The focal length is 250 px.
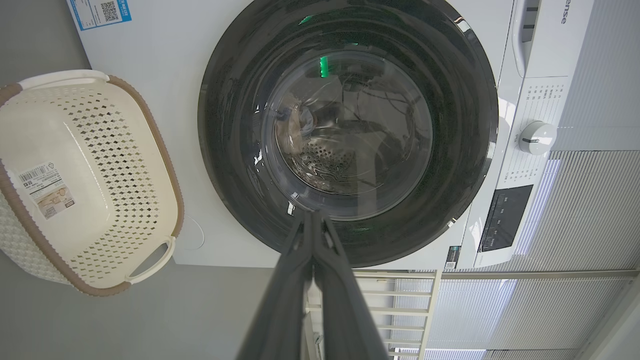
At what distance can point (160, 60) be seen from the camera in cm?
38.1

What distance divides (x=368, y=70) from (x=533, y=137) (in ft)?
0.871

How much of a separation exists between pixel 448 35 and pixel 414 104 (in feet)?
0.350

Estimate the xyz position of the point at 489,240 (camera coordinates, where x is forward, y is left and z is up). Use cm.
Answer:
(44.6, -32.1, -12.4)

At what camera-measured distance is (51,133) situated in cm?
35.5

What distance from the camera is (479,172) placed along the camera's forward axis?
345mm

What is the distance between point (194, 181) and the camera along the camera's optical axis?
0.472 meters

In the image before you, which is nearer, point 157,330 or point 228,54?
point 228,54

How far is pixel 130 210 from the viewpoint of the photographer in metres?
0.448

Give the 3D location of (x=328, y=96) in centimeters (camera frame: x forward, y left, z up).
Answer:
(41.2, -1.9, 13.3)

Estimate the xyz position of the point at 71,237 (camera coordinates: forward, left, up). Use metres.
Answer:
(0.375, 0.396, -0.102)

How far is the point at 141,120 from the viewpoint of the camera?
1.291 ft

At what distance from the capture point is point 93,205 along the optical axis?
1.365 feet

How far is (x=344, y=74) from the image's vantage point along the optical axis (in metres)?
0.385

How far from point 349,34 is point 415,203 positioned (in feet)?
0.917

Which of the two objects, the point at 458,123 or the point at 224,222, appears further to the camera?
the point at 224,222

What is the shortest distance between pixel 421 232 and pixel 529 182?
7.76 inches

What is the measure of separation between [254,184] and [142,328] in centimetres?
41.1

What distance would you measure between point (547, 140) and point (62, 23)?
78.6 cm

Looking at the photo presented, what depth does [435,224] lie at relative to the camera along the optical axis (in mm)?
396

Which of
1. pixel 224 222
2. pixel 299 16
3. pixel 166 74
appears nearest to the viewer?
pixel 299 16

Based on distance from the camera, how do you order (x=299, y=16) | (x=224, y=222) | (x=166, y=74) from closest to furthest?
(x=299, y=16), (x=166, y=74), (x=224, y=222)
